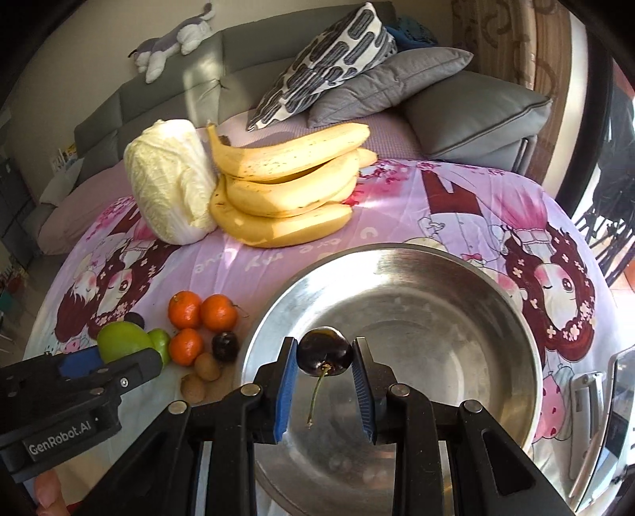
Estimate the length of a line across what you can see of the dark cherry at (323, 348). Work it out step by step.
True span ≈ 2.5 cm
Edges: (321, 326), (326, 376)
Span in pixels = √((326 - 321)² + (376 - 326)²) = 50 px
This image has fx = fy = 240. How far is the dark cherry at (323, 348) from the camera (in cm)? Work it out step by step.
Distance from the camera = focal length × true span / span in pixels = 240 × 2.5 / 50 = 12.0 cm
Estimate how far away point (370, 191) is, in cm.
31.8
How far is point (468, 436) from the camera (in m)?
0.05
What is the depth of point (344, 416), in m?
0.16
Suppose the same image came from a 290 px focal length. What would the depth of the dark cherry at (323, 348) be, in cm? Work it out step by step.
Distance from the camera = focal length × true span / span in pixels = 290 × 2.5 / 50 = 14.5 cm
